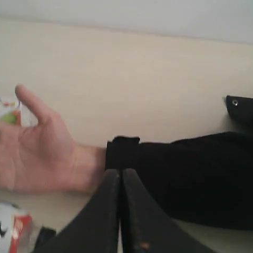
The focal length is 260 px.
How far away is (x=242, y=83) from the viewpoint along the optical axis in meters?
0.534

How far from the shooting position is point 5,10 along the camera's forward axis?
20.64 inches

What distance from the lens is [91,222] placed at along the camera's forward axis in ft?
0.249

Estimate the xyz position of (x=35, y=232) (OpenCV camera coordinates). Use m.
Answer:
(-0.110, 0.127, 0.318)

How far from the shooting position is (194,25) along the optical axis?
1.833 feet

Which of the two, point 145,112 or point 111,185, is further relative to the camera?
point 145,112

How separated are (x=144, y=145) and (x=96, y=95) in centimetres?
16.3

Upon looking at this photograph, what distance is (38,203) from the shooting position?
1.205 ft

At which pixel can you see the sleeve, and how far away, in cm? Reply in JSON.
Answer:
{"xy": [204, 169], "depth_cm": 33.8}

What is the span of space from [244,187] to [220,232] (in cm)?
9.6

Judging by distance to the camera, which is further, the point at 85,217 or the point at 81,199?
the point at 81,199

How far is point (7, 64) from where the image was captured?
471 mm

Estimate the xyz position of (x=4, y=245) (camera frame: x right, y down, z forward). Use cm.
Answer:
(-13.2, 12.8, 28.5)

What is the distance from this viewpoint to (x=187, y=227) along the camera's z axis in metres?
0.389

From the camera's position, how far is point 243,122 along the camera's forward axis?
0.471 meters

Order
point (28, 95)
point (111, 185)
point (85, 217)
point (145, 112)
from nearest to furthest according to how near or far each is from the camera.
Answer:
1. point (85, 217)
2. point (111, 185)
3. point (28, 95)
4. point (145, 112)

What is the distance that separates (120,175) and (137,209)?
0.090ft

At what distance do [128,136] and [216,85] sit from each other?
21.9 cm
